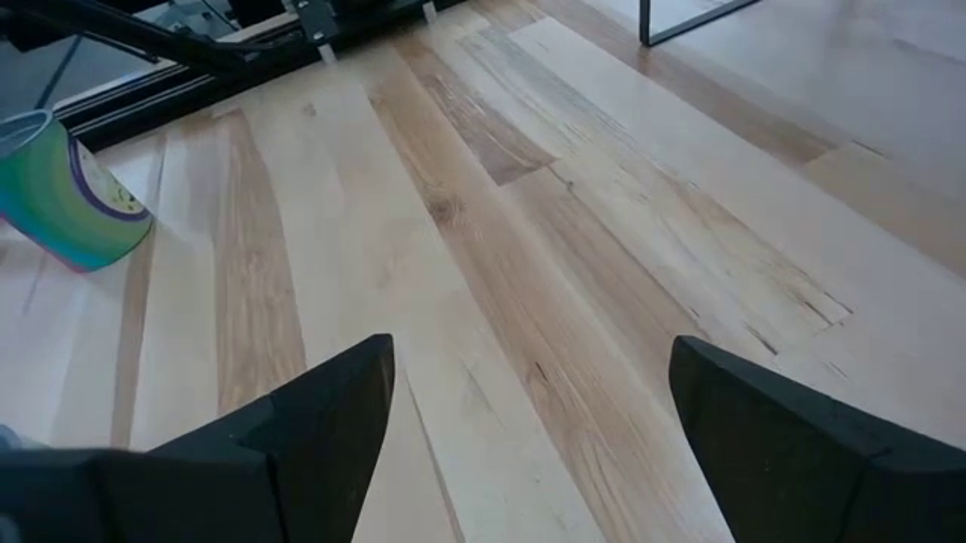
- Exercise: find the lateral displacement from the fingertips to the green can. I need it in cm. No need to be exact.
- Left: 27 centimeters
- what is distance of the green can to the camera
I need it in cm. No need to be exact.
- 30 centimeters
